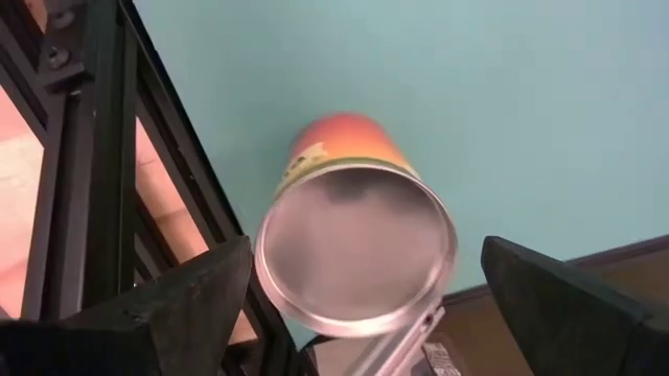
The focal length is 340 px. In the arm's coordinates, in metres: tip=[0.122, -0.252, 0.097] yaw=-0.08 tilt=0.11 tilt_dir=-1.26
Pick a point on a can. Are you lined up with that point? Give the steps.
Can: pixel (356, 241)
Where the gripper would land: (365, 234)
Error right in the picture ≈ -0.003 m
Error up in the picture ≈ -0.002 m
Picture right, in the arm's axes = (cos(yaw), sin(yaw)) = (cos(-0.08), sin(-0.08)) = (0.997, -0.080)
Picture up, in the arm's axes = (-sin(yaw), cos(yaw)) = (0.080, 0.997)
Move = error right × picture right + error up × picture up = -0.003 × (0.997, -0.080) + (-0.002) × (0.080, 0.997) = (-0.003, -0.002) m
Target = tip + move = (0.122, -0.252) + (-0.003, -0.002) = (0.119, -0.254) m
Distance to move = √((-0.003)² + (-0.002)²) = 0.004 m
Lined up (within 0.02 m)? 0.004 < 0.02, so yes
